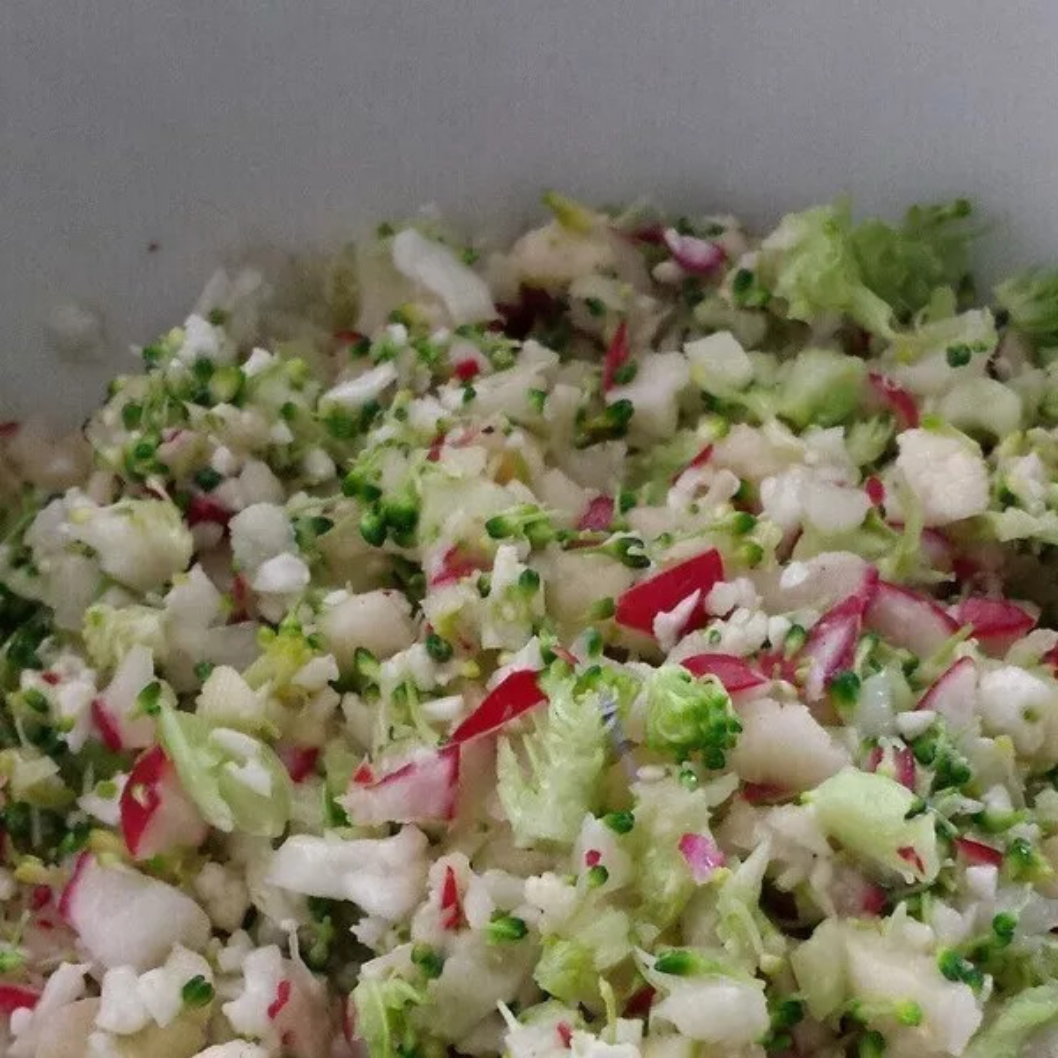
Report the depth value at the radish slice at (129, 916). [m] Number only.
0.223
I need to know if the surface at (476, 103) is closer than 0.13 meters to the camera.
no
